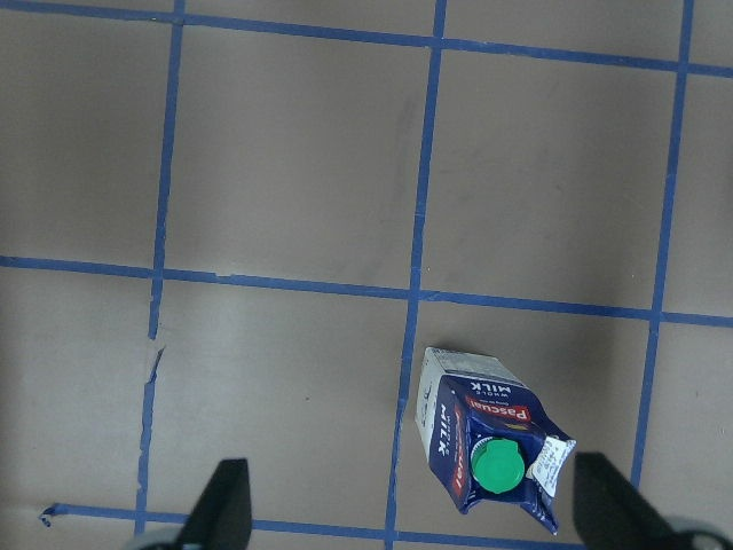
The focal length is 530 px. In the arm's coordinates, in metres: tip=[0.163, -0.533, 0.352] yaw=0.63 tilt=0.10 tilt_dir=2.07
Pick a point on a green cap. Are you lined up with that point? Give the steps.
Green cap: pixel (497, 464)
Going straight down, the gripper lands at: (378, 336)
Error right in the image ≈ 0.066 m
Error up in the image ≈ -0.058 m
Image right, in the arm's axes = (cos(yaw), sin(yaw)) = (cos(0.63), sin(0.63)) = (0.808, 0.589)
Image up, in the arm's axes = (-sin(yaw), cos(yaw)) = (-0.589, 0.808)
Move = error right * image right + error up * image up = 0.066 * (0.808, 0.589) + (-0.058) * (-0.589, 0.808) = (0.087, -0.008) m
Target = tip + move = (0.163, -0.533) + (0.087, -0.008) = (0.250, -0.541) m
Length of the move = sqrt(0.087^2 + (-0.008)^2) = 0.087 m
Lined up (within 0.02 m)? 0.087 >= 0.02, so no
